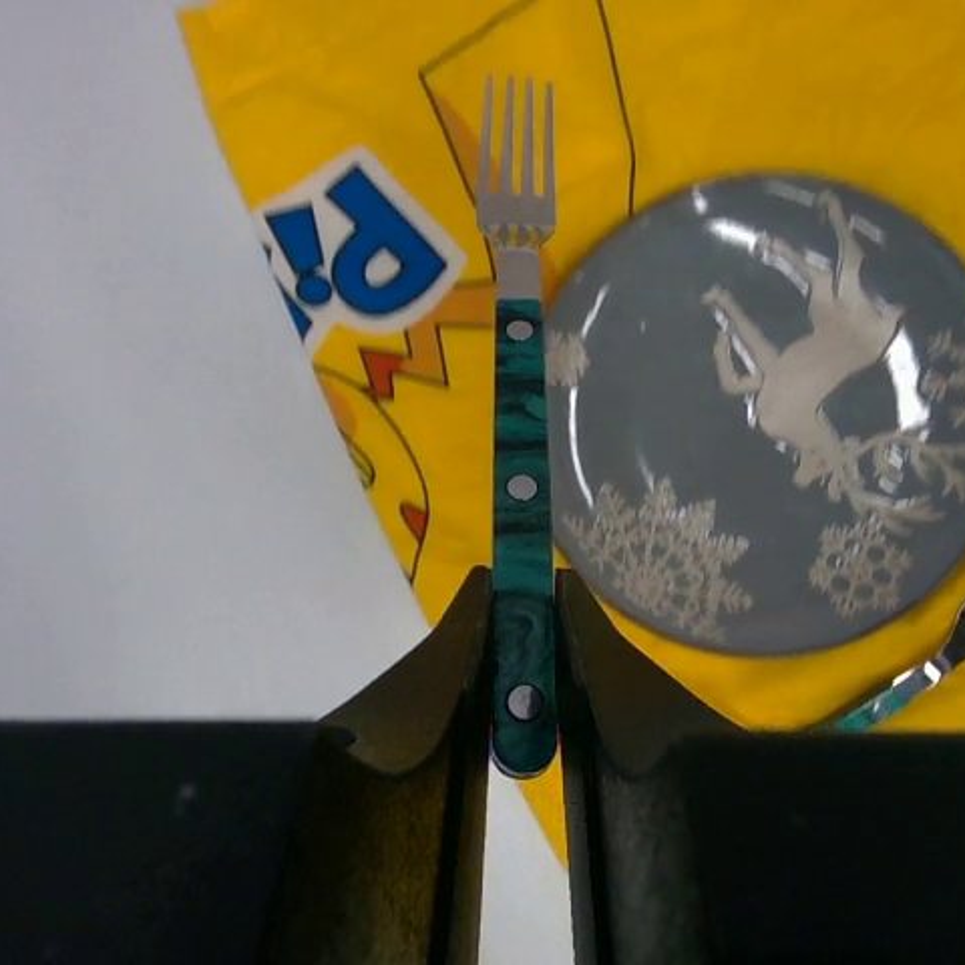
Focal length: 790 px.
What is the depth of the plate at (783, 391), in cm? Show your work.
True size ≈ 20.9 cm
Opposite edges: (770, 175), (795, 651)
Size in the image = sqrt((795 - 770)^2 + (651 - 175)^2) = 477 px
Depth = focal length * true size / size in the image = 790 * 20.9 / 477 = 34.6 cm
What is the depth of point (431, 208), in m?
0.37
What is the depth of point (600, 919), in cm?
7.2
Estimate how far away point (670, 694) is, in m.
0.09
